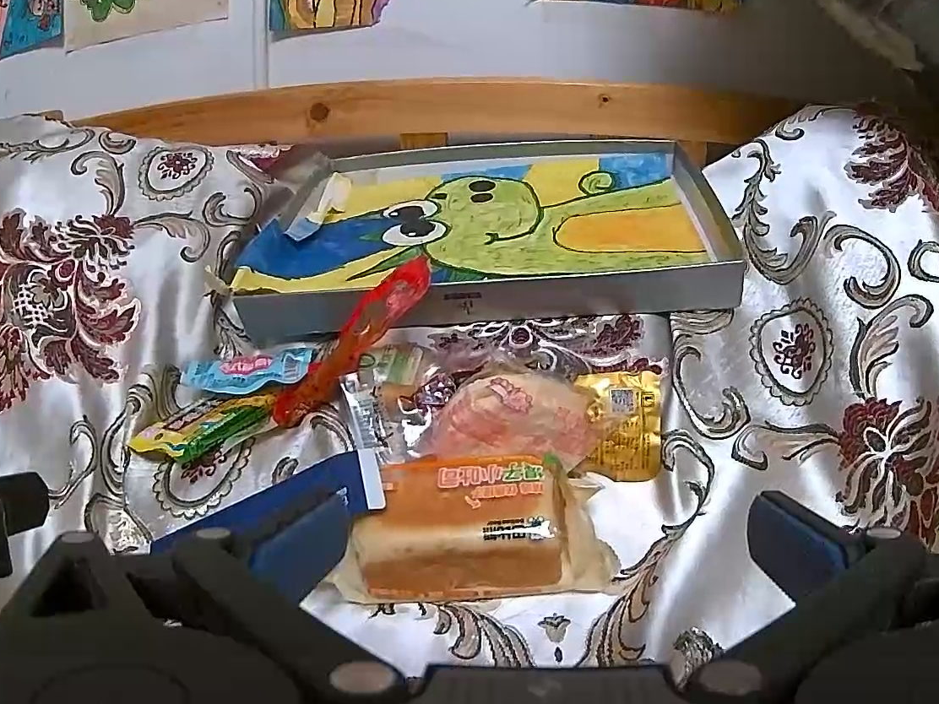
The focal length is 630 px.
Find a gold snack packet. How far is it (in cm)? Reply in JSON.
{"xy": [627, 453], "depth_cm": 32.2}
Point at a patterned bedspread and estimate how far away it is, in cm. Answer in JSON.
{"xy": [895, 370], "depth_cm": 30.0}
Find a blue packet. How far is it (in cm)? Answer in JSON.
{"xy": [247, 373], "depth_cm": 36.9}
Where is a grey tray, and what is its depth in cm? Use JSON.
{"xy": [708, 286], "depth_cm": 38.9}
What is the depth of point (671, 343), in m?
0.392
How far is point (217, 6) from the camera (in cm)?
56.2
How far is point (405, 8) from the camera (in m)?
0.586
